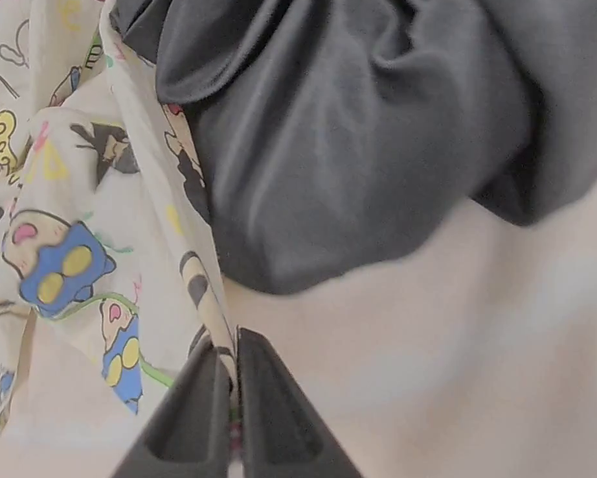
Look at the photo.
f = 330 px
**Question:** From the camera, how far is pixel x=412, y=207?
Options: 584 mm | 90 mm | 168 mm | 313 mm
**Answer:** 90 mm

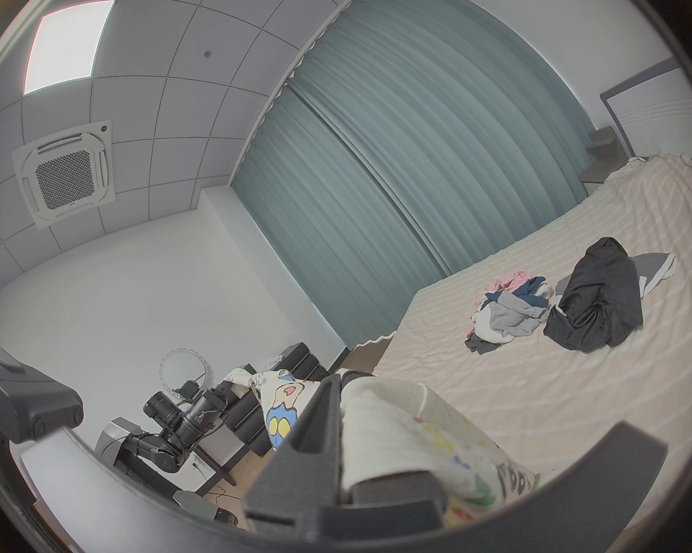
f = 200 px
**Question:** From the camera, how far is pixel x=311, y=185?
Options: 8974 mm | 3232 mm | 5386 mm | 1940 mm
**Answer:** 1940 mm

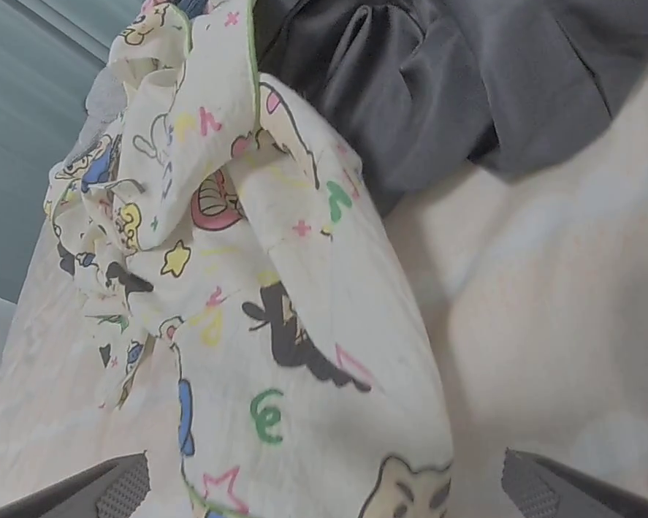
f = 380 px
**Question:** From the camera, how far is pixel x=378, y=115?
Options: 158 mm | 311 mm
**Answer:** 158 mm

